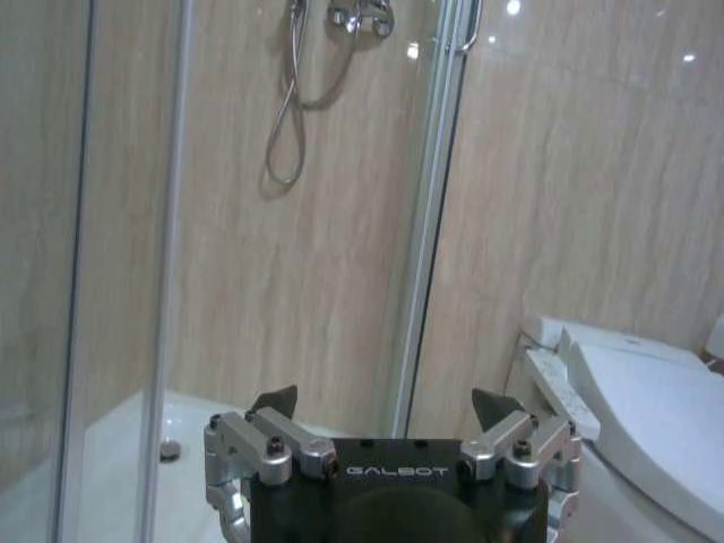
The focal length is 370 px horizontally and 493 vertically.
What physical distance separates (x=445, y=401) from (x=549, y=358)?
0.359 meters

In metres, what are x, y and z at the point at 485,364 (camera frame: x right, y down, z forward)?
(0.397, 0.227, 1.223)

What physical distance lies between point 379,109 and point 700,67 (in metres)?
1.021

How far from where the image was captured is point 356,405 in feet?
3.947

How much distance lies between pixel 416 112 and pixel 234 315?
0.745m

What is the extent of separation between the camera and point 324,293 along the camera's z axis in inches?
46.48

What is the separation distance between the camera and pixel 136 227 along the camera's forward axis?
1.056 metres

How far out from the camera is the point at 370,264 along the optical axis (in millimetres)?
1178

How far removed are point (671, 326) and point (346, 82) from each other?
4.029ft

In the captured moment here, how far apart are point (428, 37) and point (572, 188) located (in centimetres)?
58.7

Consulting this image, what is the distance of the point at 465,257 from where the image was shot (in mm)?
1199

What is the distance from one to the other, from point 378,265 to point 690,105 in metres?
1.066

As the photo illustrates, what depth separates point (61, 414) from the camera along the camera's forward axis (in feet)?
1.437

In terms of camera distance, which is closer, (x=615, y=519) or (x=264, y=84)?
(x=615, y=519)

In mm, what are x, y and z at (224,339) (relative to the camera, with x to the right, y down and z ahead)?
(-453, 159, 1181)

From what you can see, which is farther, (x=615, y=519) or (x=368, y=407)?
(x=368, y=407)

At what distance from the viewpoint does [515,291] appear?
120.9cm

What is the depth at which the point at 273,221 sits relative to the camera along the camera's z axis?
1.162 meters

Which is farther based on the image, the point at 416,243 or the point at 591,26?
the point at 591,26

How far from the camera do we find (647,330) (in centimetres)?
122.2

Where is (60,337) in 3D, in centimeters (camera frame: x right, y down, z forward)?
(-35.9, 5.7, 43.1)
